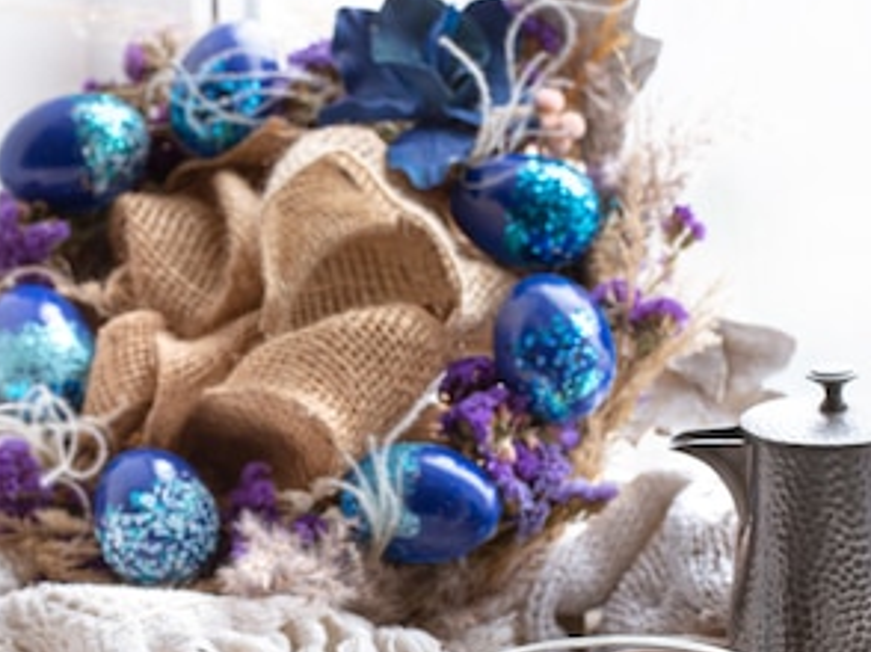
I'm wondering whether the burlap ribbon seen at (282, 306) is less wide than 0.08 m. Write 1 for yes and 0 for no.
0
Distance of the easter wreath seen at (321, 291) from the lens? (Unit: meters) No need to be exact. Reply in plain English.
1.6 m from the camera.
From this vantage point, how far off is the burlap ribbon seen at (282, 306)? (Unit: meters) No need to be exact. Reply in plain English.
Roughly 1.6 m.
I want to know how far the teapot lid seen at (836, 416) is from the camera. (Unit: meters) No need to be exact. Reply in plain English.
It's roughly 1.4 m from the lens.
